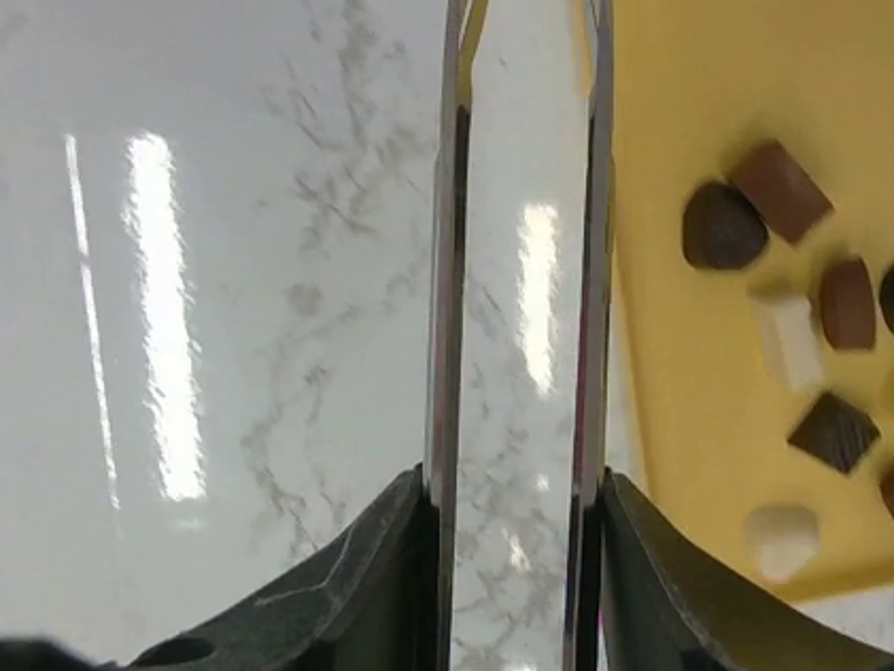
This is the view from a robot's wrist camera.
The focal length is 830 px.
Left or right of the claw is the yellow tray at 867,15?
I'm going with right.

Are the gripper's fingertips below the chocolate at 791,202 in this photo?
Yes.

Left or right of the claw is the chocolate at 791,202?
I'm going with right.

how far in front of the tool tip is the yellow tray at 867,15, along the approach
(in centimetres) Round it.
21cm in the pointing direction.

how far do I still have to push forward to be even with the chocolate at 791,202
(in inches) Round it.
Roughly 6in ahead of the tips.

